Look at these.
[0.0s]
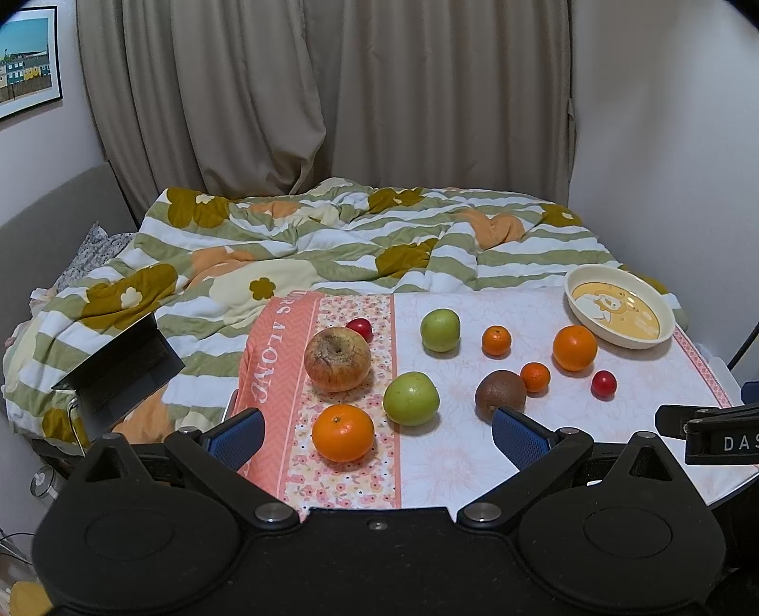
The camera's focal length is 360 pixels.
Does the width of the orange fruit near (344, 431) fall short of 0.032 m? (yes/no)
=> no
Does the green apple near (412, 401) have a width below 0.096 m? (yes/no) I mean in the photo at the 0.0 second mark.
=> yes
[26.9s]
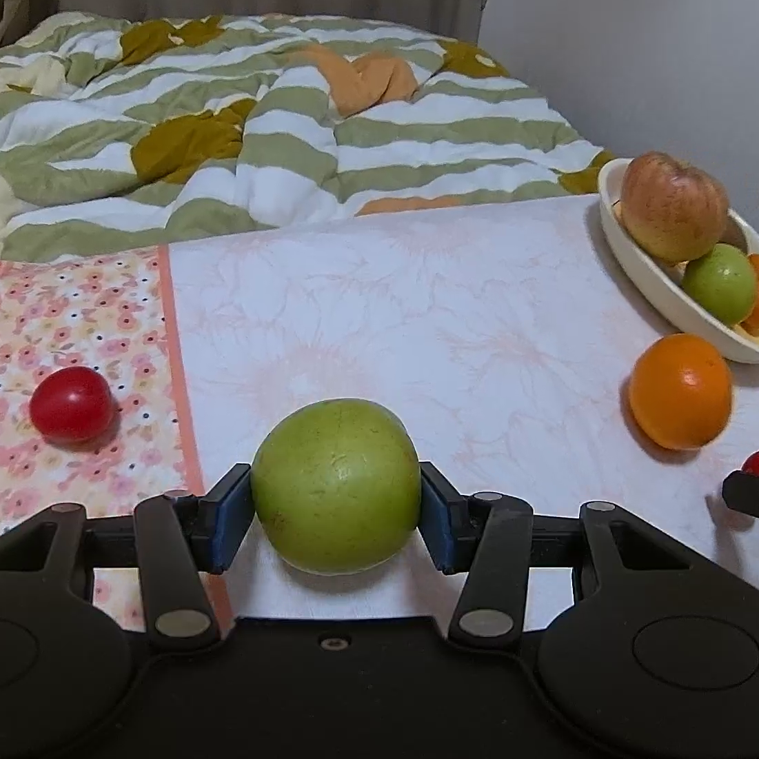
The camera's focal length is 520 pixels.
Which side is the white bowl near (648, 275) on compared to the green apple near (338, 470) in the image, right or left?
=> right
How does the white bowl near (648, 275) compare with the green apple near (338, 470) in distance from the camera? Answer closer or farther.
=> farther
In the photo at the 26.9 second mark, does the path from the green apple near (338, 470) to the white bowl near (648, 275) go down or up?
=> up
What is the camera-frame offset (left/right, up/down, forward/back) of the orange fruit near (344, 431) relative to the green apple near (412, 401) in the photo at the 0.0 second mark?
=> left 0.063 m, down 0.024 m, back 0.021 m
